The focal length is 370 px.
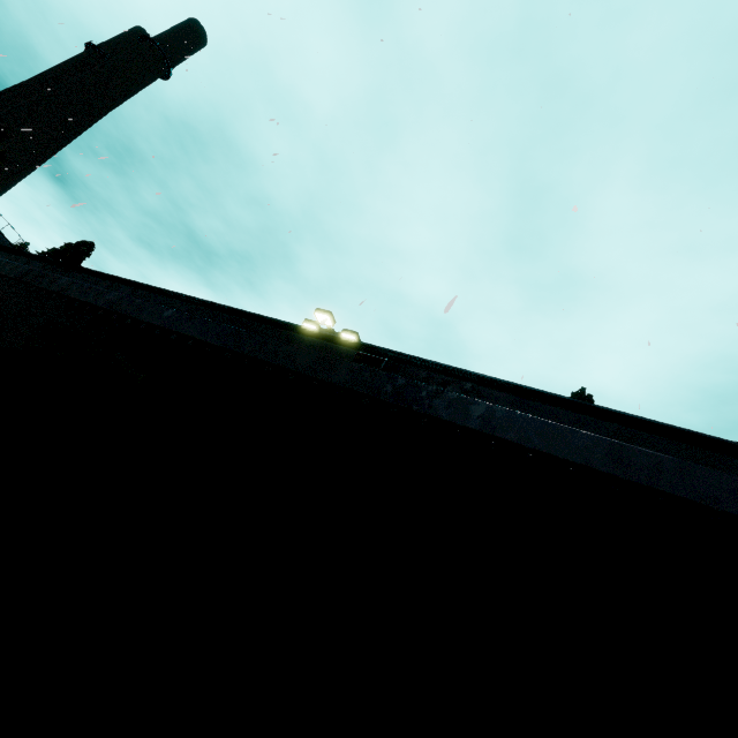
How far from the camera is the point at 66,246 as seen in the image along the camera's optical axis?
36219mm

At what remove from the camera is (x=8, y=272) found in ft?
7.47

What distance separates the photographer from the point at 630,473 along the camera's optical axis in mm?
996

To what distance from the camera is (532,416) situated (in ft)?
3.72

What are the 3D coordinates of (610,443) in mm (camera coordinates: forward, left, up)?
(1047, -685, -211)

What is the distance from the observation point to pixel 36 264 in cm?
236

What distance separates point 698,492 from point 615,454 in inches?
7.6

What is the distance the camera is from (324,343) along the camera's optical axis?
1.53m

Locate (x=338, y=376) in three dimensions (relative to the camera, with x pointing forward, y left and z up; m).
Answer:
(1.36, 0.11, -0.03)

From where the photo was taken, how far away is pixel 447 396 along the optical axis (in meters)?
1.23

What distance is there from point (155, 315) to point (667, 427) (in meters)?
2.05

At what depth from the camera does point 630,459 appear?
3.33ft

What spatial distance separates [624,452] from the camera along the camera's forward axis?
1026 mm

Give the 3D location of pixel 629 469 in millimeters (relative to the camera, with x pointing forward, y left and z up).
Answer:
(1000, -705, -273)
